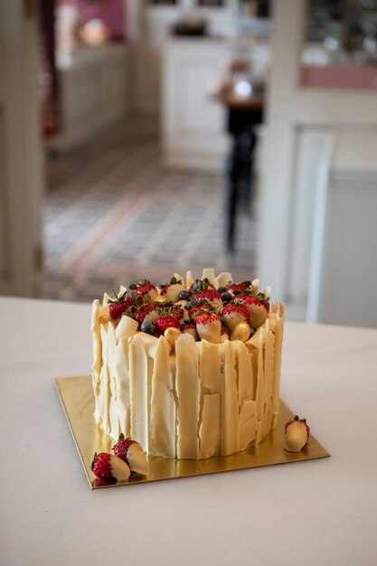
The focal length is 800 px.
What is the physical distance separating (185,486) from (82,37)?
26.1 feet

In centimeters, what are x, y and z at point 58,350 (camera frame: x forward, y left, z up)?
(150, 24, -13)

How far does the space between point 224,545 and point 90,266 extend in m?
3.60

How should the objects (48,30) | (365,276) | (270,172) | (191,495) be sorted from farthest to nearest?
(48,30) → (270,172) → (365,276) → (191,495)

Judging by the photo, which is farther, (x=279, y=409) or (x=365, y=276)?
(x=365, y=276)

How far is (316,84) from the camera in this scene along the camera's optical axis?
3289mm

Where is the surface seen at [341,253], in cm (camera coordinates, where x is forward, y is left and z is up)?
(259, -49, 9)

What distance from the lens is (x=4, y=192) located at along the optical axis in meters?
3.61

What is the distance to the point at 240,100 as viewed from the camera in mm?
4566

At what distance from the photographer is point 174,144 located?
7.15 m

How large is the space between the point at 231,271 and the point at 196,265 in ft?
0.71

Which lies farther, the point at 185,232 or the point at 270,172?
the point at 185,232

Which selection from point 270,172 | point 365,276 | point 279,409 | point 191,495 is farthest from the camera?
point 270,172

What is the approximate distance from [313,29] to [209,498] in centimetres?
259

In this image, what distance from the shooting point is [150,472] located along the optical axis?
1104 mm

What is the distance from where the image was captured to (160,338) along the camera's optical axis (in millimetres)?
1100

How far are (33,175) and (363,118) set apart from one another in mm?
1480

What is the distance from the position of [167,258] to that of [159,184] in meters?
1.90

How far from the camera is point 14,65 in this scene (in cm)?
341

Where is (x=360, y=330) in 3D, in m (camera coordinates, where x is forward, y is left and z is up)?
(1.61, -0.35, -0.10)

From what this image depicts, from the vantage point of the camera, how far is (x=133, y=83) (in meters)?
9.51

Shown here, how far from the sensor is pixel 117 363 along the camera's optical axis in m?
1.15

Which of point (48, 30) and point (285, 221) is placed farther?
point (48, 30)
